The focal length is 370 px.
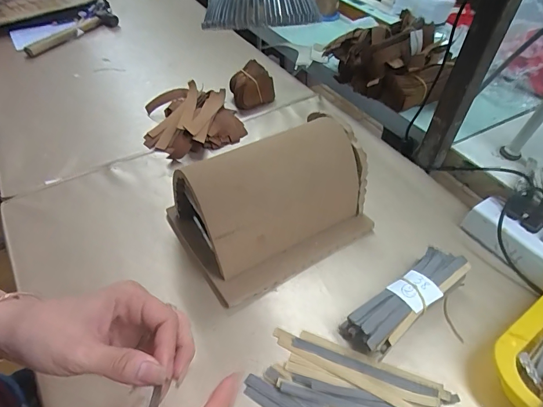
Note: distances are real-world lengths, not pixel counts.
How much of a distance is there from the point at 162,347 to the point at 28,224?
0.318 meters

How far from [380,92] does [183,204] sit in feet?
1.136

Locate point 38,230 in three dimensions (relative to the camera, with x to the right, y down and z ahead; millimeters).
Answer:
(-284, 33, 453)

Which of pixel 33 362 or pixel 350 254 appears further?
pixel 350 254

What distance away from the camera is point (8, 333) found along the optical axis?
0.241 m

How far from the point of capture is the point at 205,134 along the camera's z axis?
53.9 cm

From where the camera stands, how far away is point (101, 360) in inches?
9.05

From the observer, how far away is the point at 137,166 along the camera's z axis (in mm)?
526

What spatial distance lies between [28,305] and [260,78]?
19.20 inches

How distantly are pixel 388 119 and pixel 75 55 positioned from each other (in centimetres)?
62.3

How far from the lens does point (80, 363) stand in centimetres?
22.7

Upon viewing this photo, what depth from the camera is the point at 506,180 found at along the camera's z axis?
45.8 centimetres

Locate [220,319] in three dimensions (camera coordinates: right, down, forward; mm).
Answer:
(-52, 119, 379)

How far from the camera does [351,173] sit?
0.422 meters

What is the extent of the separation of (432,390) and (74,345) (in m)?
0.294

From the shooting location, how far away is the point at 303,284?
0.408 m

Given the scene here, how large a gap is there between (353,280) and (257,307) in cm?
11.2

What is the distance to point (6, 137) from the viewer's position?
592 millimetres

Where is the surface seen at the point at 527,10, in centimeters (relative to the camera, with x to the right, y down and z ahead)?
(38.8, -29.4, 56.3)

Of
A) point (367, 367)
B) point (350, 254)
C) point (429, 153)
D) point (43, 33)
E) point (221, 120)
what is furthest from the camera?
point (43, 33)

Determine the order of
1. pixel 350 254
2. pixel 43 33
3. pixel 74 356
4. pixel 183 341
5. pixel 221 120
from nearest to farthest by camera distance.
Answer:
pixel 74 356 < pixel 183 341 < pixel 350 254 < pixel 221 120 < pixel 43 33

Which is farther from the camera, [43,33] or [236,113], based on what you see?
[43,33]

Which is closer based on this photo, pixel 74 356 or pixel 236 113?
pixel 74 356
